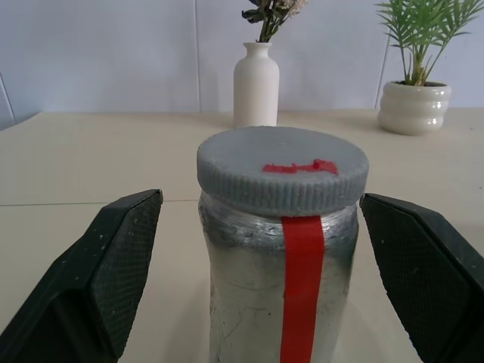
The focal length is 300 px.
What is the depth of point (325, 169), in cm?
7.2
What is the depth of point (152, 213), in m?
0.089
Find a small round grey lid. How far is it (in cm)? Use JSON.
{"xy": [276, 172], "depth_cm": 6.9}
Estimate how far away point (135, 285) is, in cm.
7.5
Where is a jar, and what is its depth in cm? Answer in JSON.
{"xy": [283, 188], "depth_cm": 6.5}
